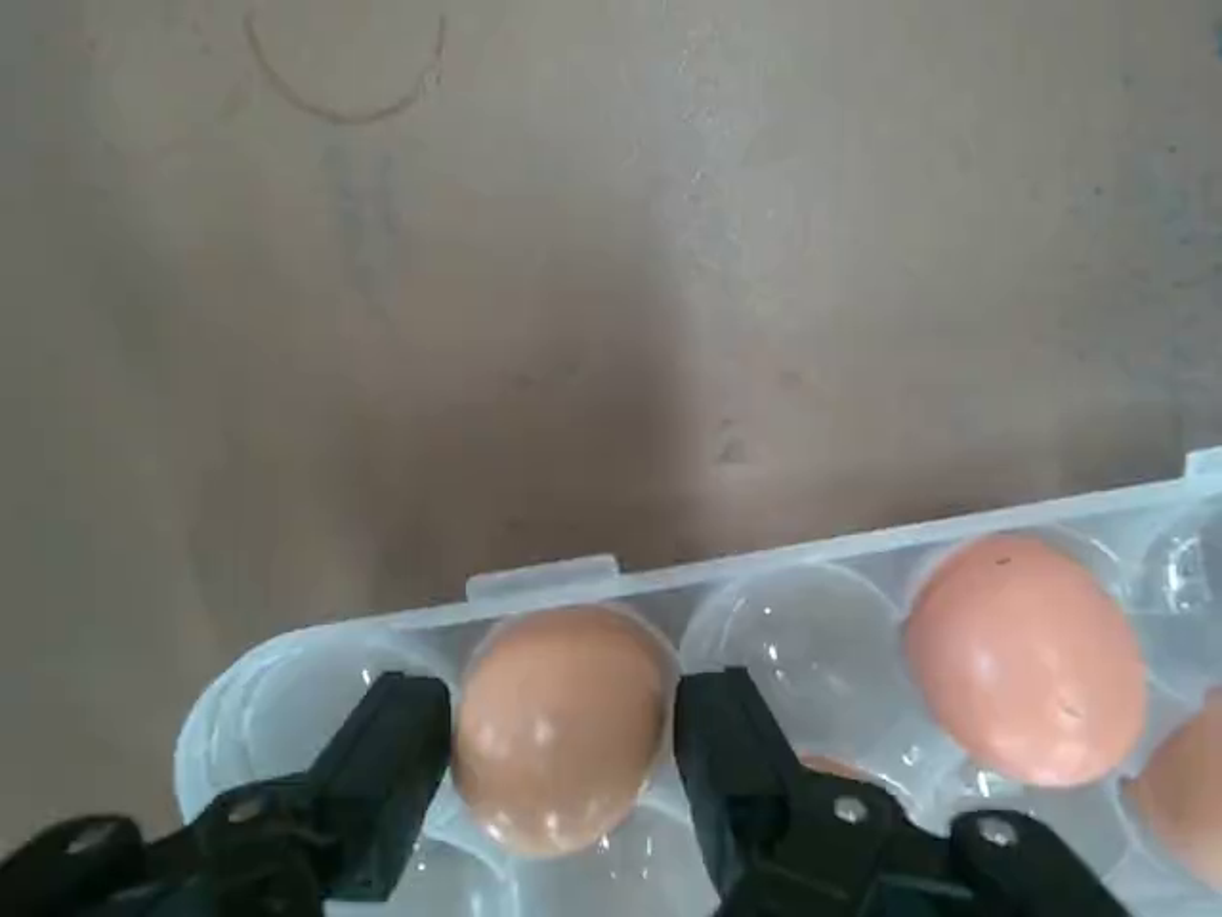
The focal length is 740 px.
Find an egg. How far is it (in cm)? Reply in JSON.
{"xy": [1024, 658], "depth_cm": 13.6}
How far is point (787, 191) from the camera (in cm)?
16.4
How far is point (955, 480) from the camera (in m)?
0.177
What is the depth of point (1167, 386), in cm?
17.3
